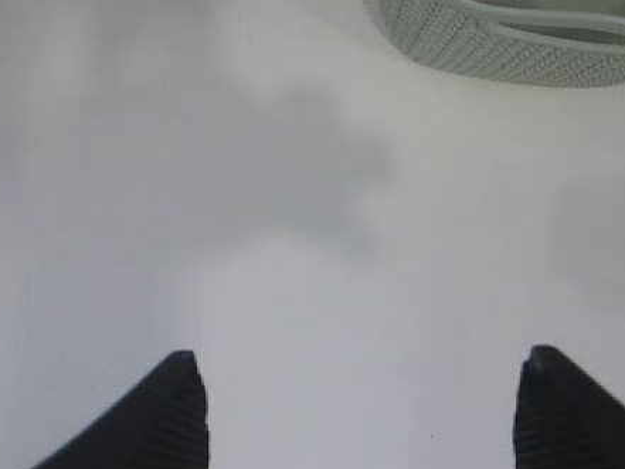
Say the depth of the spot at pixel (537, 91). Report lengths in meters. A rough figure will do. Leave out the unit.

0.33

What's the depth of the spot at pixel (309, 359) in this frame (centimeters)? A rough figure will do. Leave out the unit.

30

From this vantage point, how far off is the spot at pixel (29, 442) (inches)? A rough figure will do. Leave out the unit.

11

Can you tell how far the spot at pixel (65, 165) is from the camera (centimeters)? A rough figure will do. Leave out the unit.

30

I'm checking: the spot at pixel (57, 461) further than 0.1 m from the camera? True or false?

False

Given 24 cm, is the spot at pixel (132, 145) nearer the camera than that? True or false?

False

